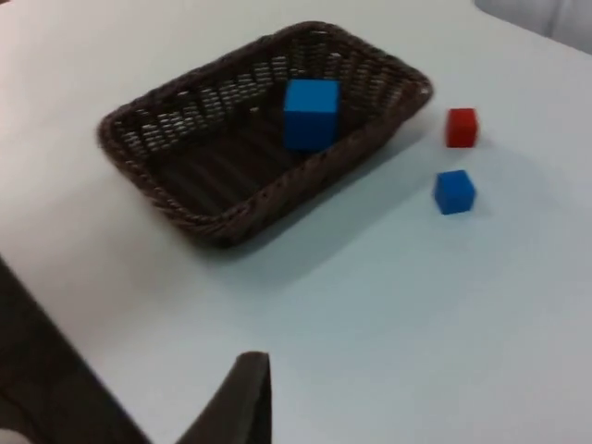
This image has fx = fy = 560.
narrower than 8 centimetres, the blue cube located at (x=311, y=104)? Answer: yes
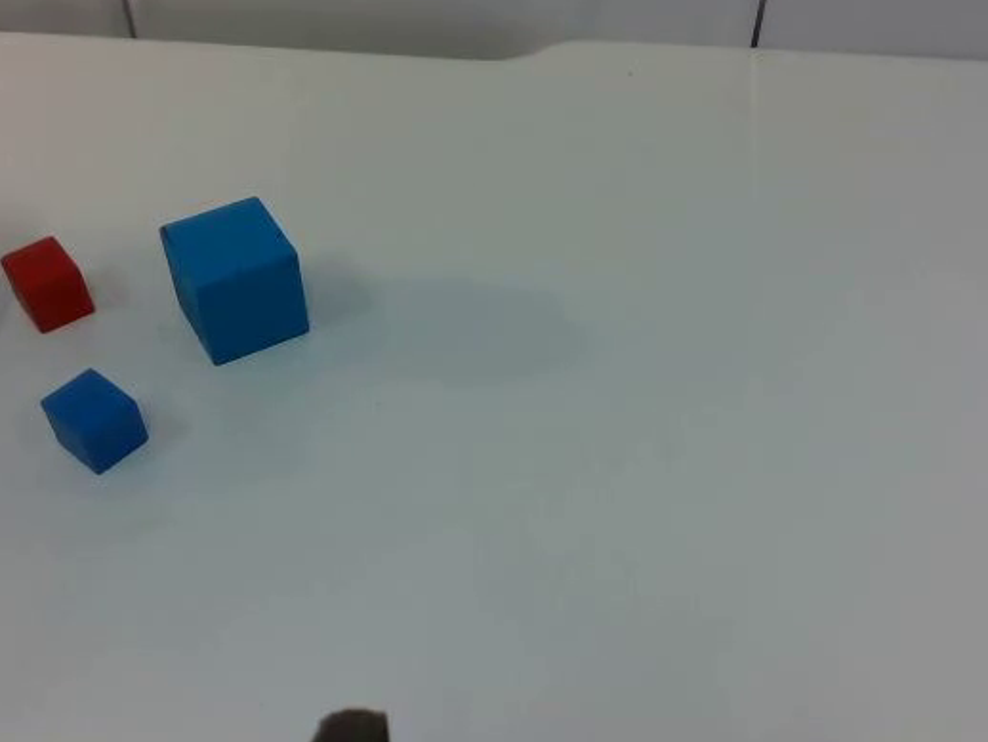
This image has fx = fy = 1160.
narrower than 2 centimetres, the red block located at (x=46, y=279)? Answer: no
